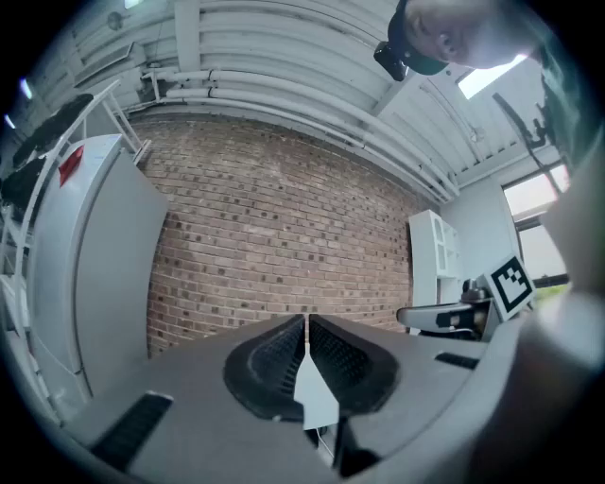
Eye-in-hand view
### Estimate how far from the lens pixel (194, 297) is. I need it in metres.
about 0.690 m

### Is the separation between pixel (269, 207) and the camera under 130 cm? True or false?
true

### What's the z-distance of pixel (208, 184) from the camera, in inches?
about 33.5 in

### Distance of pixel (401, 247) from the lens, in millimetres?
about 1315 mm

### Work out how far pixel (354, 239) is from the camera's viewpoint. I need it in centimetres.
about 113.2 cm

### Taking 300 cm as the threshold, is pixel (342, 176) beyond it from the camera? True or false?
false

